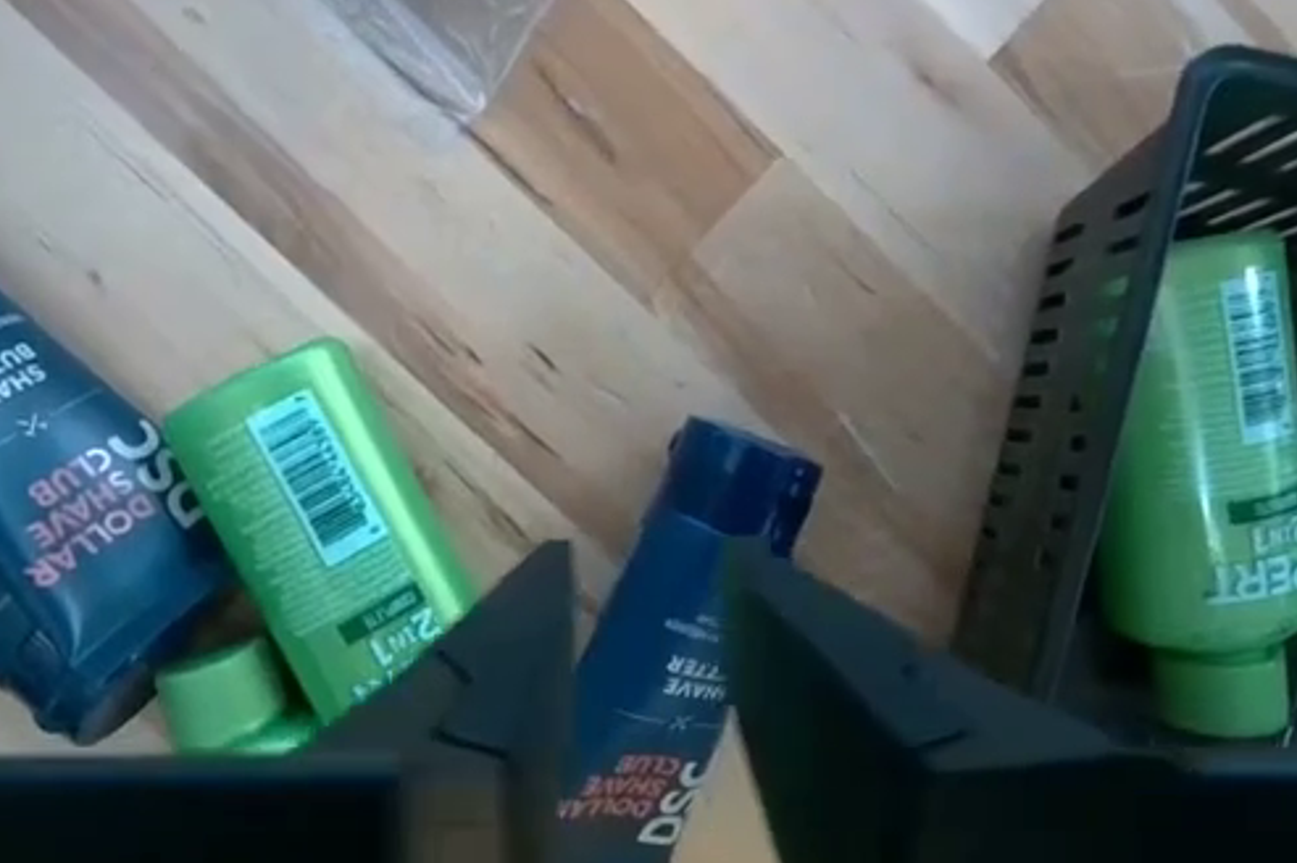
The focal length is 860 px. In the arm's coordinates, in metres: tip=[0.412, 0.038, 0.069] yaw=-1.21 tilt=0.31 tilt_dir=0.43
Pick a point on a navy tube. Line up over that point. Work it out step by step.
Navy tube: pixel (672, 638)
Where the gripper would land: (634, 488)
Gap right in the image ≈ 0.007 m
Gap up in the image ≈ -0.025 m
Image right, in the arm's axes = (cos(yaw), sin(yaw)) = (cos(-1.21), sin(-1.21)) = (0.353, -0.936)
Image up, in the arm's axes = (-sin(yaw), cos(yaw)) = (0.936, 0.353)
Move = gap right · image right + gap up · image up = 0.007 · (0.353, -0.936) + (-0.025) · (0.936, 0.353) = (-0.021, -0.015) m
New position = tip + move = (0.412, 0.038) + (-0.021, -0.015) = (0.391, 0.023) m
Distance to move = √((-0.021)² + (-0.015)²) = 0.026 m
Lined up to begin with (within 0.02 m)? 0.026 ≥ 0.02, so no
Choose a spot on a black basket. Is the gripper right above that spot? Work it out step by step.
Black basket: pixel (1087, 395)
Where the gripper would land: (634, 488)
Gap right in the image ≈ 0.076 m
Gap up in the image ≈ 0.021 m
Image right, in the arm's axes = (cos(yaw), sin(yaw)) = (cos(-1.21), sin(-1.21)) = (0.353, -0.936)
Image up, in the arm's axes = (-sin(yaw), cos(yaw)) = (0.936, 0.353)
Move = gap right · image right + gap up · image up = 0.076 · (0.353, -0.936) + 0.021 · (0.936, 0.353) = (0.046, -0.064) m
New position = tip + move = (0.412, 0.038) + (0.046, -0.064) = (0.458, -0.026) m
Distance to move = √(0.046² + (-0.064)²) = 0.079 m
Lined up (within 0.02 m)? 0.079 ≥ 0.02, so no
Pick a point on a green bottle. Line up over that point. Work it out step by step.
Green bottle: pixel (1224, 485)
Where the gripper would land: (634, 488)
Gap right in the image ≈ 0.112 m
Gap up in the image ≈ 0.004 m
Image right, in the arm's axes = (cos(yaw), sin(yaw)) = (cos(-1.21), sin(-1.21)) = (0.353, -0.936)
Image up, in the arm's axes = (-sin(yaw), cos(yaw)) = (0.936, 0.353)
Move = gap right · image right + gap up · image up = 0.112 · (0.353, -0.936) + 0.004 · (0.936, 0.353) = (0.043, -0.103) m
New position = tip + move = (0.412, 0.038) + (0.043, -0.103) = (0.455, -0.065) m
Distance to move = √(0.043² + (-0.103)²) = 0.112 m
Lined up to begin with (within 0.02 m)? 0.112 ≥ 0.02, so no
